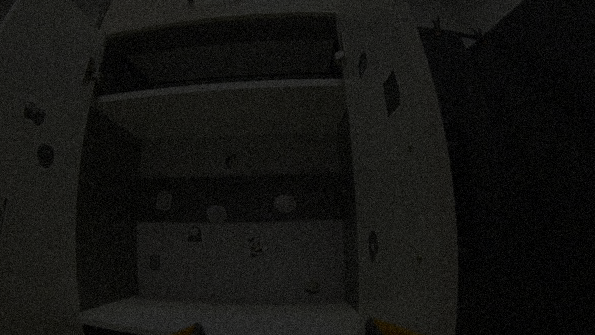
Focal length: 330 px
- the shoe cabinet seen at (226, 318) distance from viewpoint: 53.8 cm
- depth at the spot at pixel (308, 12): 58.8 cm
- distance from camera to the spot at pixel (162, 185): 77.0 cm
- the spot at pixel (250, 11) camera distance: 58.5 cm
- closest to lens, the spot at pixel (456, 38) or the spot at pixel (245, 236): the spot at pixel (245, 236)
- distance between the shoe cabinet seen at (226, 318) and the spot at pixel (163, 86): 69.0 cm
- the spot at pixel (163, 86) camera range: 82.6 cm
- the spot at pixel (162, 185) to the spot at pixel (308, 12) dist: 57.5 cm
